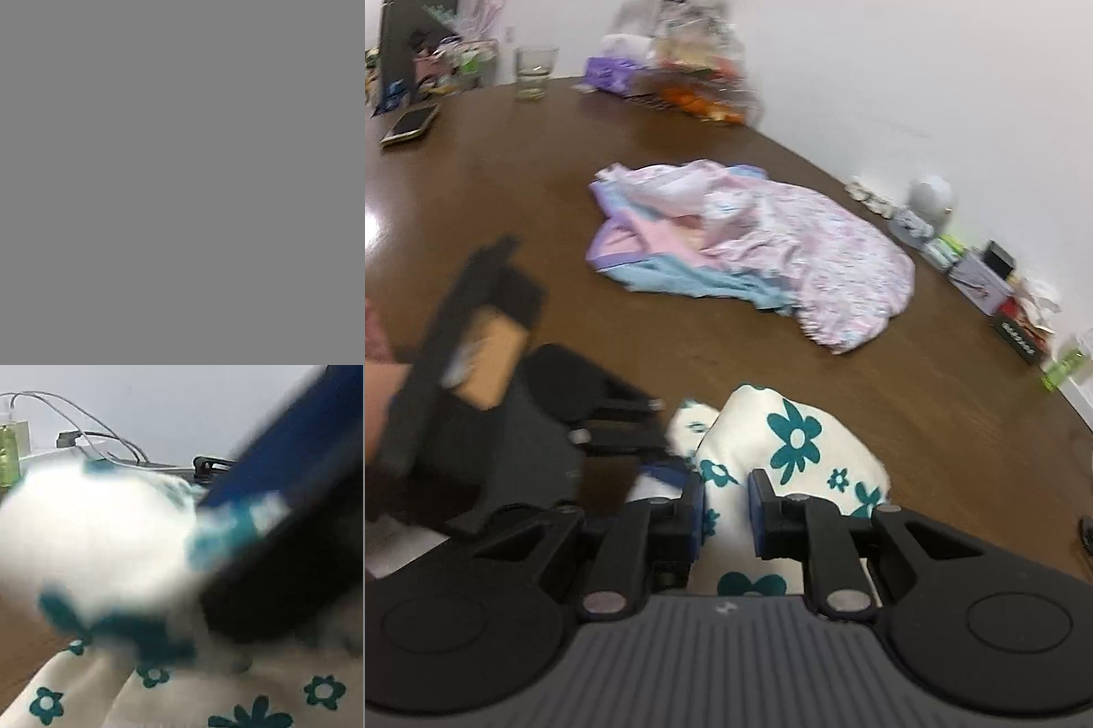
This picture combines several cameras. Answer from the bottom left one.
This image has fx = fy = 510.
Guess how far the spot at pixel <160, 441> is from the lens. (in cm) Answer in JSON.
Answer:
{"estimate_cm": 97.4}
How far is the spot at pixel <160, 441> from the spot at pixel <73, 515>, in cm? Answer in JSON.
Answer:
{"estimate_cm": 89.8}
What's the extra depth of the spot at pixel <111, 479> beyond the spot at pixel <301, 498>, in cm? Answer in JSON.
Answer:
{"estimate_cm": 3.9}
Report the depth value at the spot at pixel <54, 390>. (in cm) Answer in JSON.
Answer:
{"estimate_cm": 80.1}
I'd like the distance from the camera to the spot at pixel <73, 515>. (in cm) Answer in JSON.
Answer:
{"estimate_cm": 9.9}
